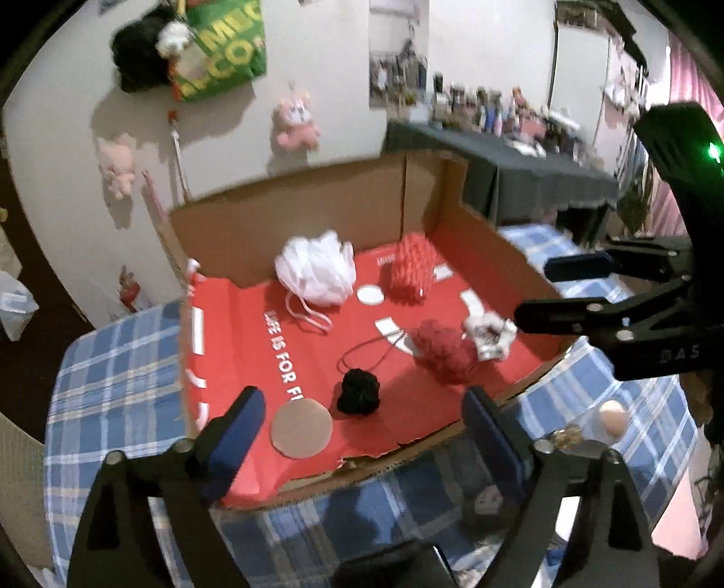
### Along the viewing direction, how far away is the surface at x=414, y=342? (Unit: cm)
26.9 centimeters

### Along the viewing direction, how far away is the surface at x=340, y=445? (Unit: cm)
21.2 centimeters

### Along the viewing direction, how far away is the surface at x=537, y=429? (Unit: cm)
21.4 centimeters

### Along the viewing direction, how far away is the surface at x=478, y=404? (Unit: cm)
9.0 centimeters

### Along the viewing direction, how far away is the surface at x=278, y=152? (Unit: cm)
98.4 centimeters

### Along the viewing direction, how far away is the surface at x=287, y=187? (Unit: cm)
26.9 centimeters

